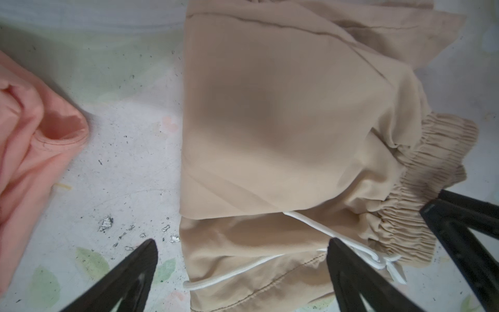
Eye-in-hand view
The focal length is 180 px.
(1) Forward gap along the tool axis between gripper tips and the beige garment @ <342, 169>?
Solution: 5.7 centimetres.
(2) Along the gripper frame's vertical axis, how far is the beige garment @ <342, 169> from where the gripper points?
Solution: 1.2 centimetres up.
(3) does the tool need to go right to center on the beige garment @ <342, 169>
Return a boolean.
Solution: True
